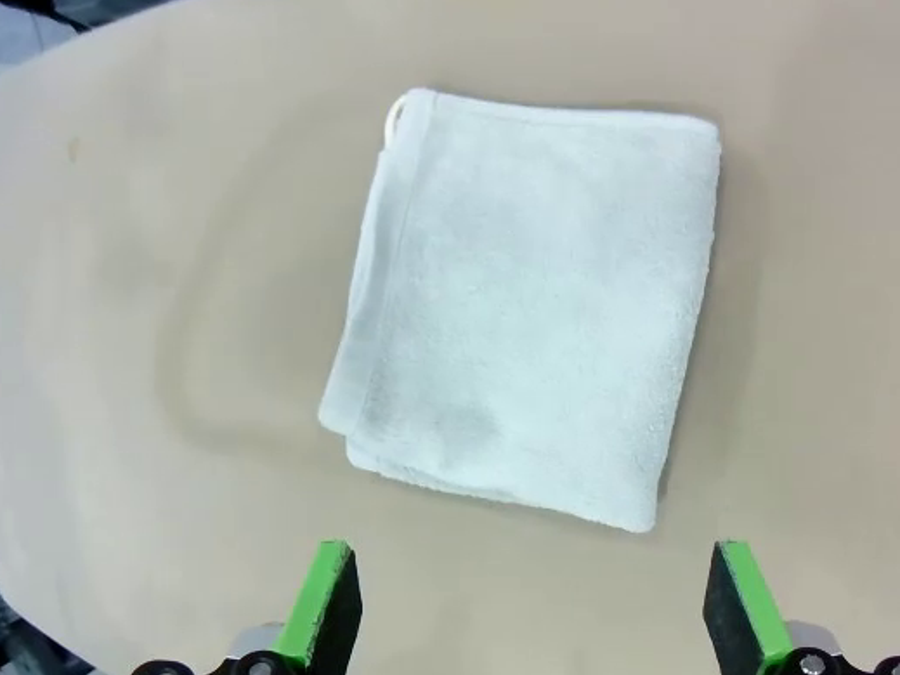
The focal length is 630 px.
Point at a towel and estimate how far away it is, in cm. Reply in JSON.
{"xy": [536, 247], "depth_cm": 30.4}
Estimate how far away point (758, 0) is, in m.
0.252
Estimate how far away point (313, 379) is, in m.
0.355
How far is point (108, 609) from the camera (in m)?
0.475
